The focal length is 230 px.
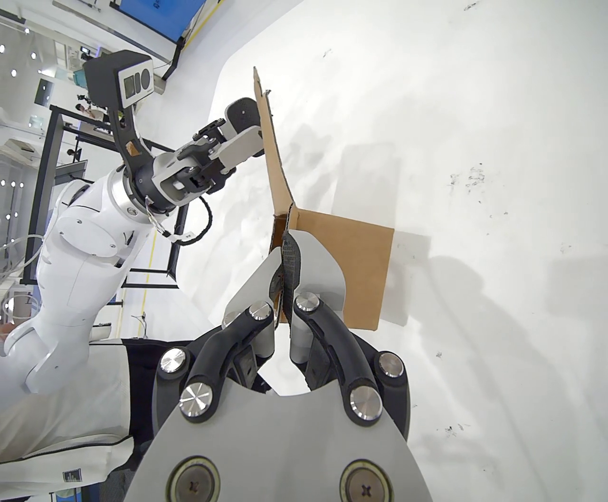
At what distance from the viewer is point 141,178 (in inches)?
9.40

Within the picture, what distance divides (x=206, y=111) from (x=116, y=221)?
252.2cm

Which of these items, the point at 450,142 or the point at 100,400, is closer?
the point at 450,142

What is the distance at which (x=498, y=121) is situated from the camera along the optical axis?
0.159m

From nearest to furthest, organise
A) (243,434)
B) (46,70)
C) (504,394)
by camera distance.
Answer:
1. (243,434)
2. (504,394)
3. (46,70)

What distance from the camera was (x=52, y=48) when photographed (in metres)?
3.147

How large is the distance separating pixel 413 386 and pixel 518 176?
17.9cm

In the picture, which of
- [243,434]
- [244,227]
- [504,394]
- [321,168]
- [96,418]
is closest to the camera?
[243,434]

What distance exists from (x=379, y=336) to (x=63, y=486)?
0.846 meters

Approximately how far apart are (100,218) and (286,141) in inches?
10.12

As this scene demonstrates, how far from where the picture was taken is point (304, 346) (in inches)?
3.42

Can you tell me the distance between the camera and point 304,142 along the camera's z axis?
31.4 centimetres

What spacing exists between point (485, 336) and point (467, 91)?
196 millimetres

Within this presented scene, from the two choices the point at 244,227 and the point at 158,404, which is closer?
the point at 158,404

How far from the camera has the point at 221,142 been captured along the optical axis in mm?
251

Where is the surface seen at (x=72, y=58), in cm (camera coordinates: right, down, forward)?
(-336.3, -302.7, 325.9)

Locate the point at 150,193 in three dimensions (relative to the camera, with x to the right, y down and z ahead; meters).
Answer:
(-0.146, -0.060, 0.242)

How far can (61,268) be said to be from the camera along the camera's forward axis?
0.949 ft

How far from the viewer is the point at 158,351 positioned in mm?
775

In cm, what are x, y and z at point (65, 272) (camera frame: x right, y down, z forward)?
(-28.9, 2.7, 29.3)

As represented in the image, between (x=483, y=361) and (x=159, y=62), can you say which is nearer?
(x=483, y=361)

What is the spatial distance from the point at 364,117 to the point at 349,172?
63 millimetres

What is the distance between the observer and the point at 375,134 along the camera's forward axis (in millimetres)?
236
